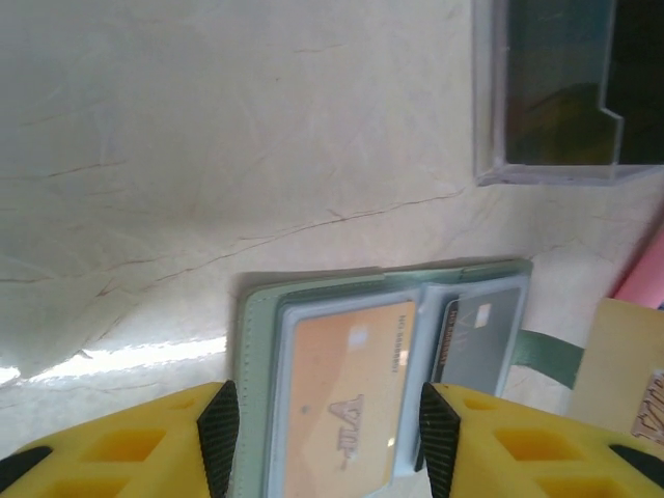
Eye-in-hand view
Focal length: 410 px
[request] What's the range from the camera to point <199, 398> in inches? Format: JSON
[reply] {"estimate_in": 3}
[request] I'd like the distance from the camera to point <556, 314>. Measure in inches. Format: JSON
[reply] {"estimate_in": 10}
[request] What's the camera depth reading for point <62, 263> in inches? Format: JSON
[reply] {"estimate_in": 4}
